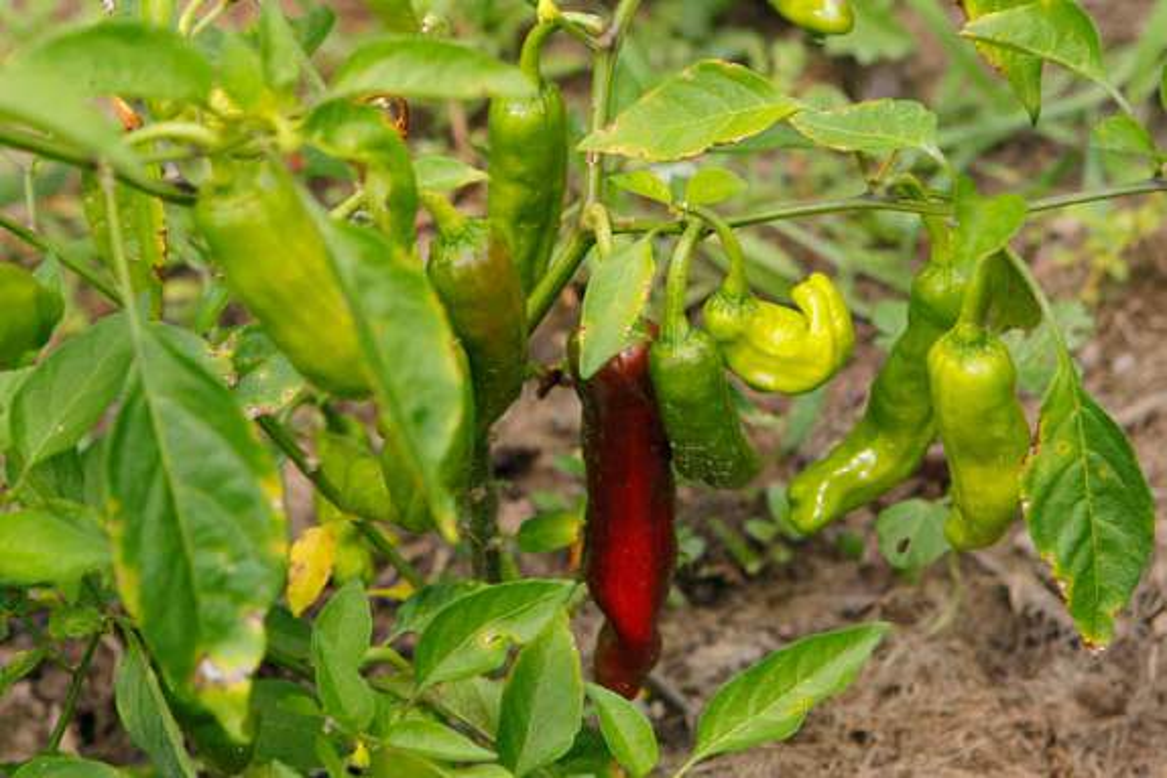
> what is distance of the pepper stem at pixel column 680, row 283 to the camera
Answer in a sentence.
The pepper stem at pixel column 680, row 283 has a depth from the camera of 77.8 centimetres.
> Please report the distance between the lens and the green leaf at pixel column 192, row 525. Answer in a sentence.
The green leaf at pixel column 192, row 525 is at a depth of 63.6 centimetres.
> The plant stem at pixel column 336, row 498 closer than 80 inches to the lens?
Yes.
